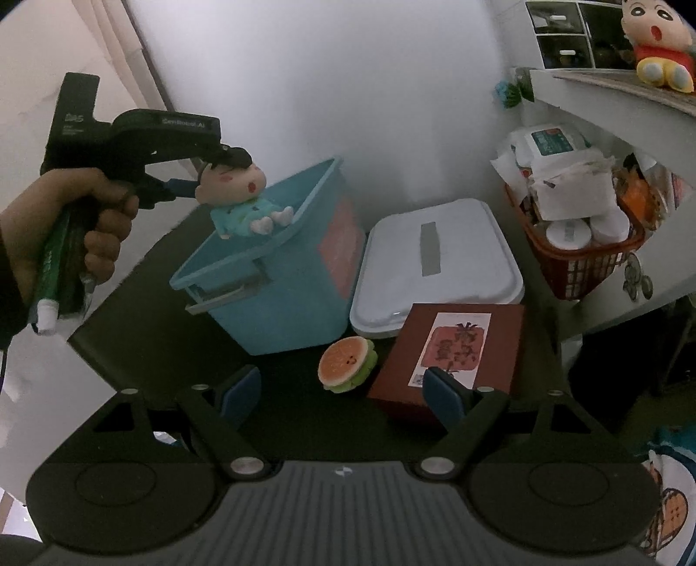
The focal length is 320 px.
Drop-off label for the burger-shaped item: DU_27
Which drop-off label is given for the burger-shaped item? DU_27
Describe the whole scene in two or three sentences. A dark surface against a pale wall holds a blue bin, a white lidded container, a dark red-brown box and a burger-shaped item. On the left, a hand operates a black gripping tool with a cartoon figurine at its tip, near the bin. On the right are a white shelf unit with another figurine on it and a basket full of assorted items.
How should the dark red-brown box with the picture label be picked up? Grip it firmly by opposite sides and keep it level while lifting.
Between the blue bin @ (x=278, y=270) and the dark counter @ (x=130, y=304), which is further from where the shot was taken? The dark counter
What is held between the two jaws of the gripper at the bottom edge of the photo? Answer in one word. Nothing
